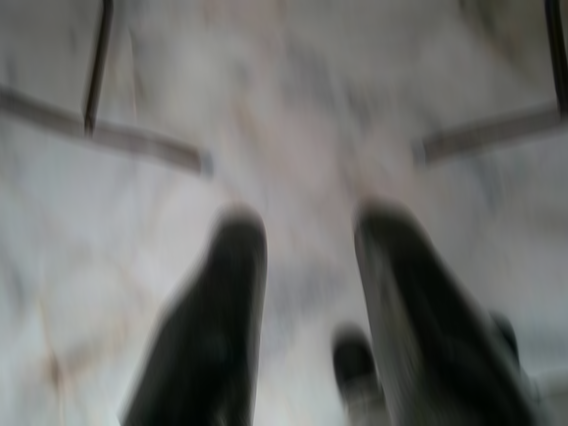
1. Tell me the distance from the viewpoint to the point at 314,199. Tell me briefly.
Depth: 716 mm.
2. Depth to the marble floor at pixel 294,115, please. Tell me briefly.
765 mm or so.
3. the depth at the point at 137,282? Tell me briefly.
Somewhere near 723 mm.
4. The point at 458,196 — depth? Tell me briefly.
Somewhere near 689 mm.
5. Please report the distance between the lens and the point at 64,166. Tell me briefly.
Around 813 mm.
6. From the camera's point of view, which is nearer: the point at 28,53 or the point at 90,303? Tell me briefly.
Going with the point at 90,303.
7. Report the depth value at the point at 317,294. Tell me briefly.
Roughly 676 mm.
